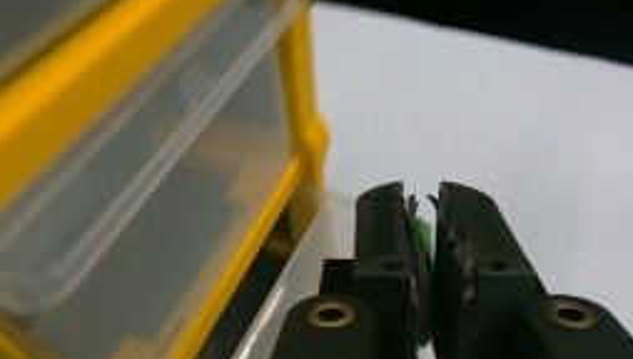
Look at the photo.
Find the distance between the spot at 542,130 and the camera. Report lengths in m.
It's about 0.403 m away.

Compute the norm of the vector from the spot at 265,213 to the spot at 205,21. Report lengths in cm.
roughly 8.5 cm

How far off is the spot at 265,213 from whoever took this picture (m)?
I'd estimate 0.205 m.

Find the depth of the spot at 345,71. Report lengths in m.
Depth: 0.466 m.

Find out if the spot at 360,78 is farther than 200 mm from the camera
yes

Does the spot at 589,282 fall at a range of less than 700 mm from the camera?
yes

